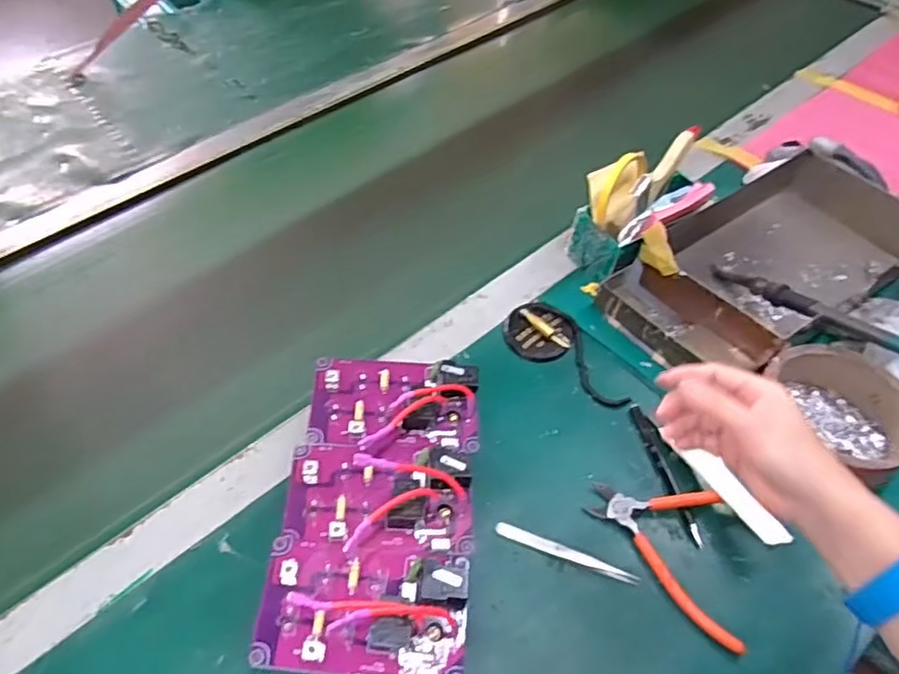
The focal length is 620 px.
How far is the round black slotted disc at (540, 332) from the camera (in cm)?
64.2
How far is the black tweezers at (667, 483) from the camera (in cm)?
54.7
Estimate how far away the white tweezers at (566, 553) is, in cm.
50.6
